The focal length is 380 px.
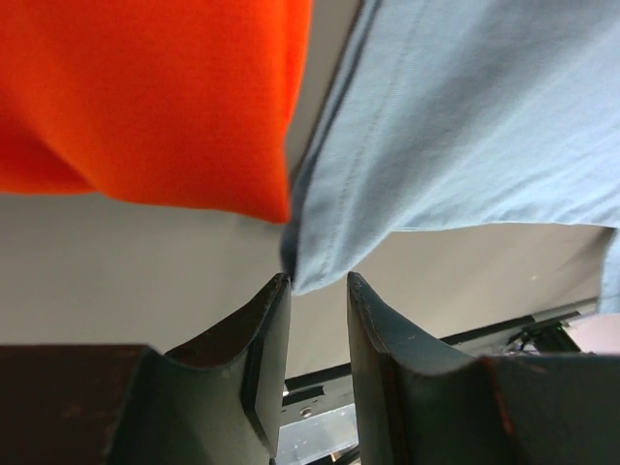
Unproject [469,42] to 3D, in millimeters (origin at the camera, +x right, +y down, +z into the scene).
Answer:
(53, -65, 128)

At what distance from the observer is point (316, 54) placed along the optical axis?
116 mm

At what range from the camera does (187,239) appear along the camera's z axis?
158 mm

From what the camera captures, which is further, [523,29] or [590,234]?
[590,234]

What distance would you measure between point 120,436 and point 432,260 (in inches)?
10.23

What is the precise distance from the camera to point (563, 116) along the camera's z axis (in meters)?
0.19

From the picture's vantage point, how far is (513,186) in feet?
0.74

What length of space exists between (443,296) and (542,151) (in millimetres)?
176

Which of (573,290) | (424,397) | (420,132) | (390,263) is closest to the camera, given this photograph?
(424,397)

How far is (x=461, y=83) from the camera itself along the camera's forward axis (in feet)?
0.46

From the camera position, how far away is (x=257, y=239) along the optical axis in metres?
0.18

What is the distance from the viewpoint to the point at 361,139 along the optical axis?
14.3 centimetres

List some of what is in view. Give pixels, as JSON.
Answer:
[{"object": "orange-red t-shirt", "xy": [145, 87]}]

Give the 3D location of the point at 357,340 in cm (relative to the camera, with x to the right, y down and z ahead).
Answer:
(1.1, 2.8, 10.0)

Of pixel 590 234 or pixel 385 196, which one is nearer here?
pixel 385 196

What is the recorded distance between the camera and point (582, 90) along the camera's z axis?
178mm

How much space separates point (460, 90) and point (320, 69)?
0.06 metres
